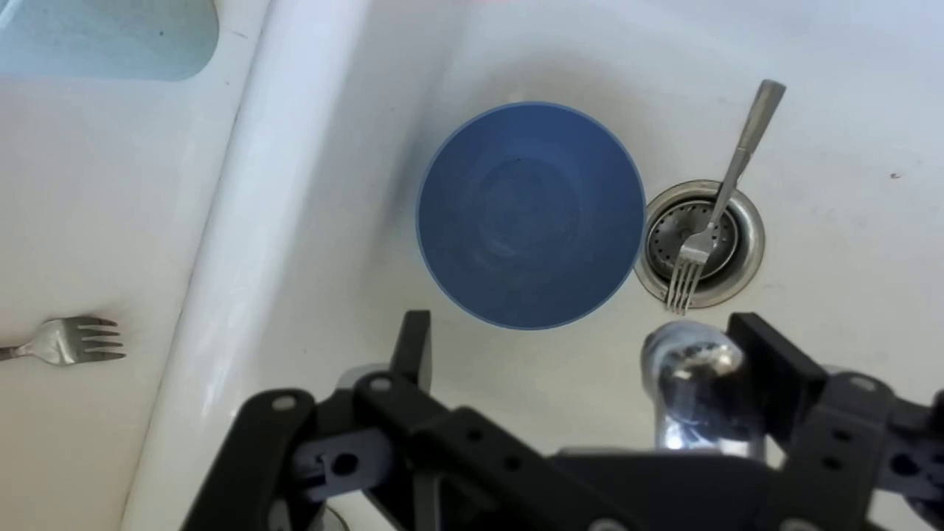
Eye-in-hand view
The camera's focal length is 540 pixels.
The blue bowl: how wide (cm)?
About 17.1 centimetres, judging by the image.
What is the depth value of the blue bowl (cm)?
Maybe 46.5 centimetres.
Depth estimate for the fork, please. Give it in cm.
I'd estimate 45.3 centimetres.
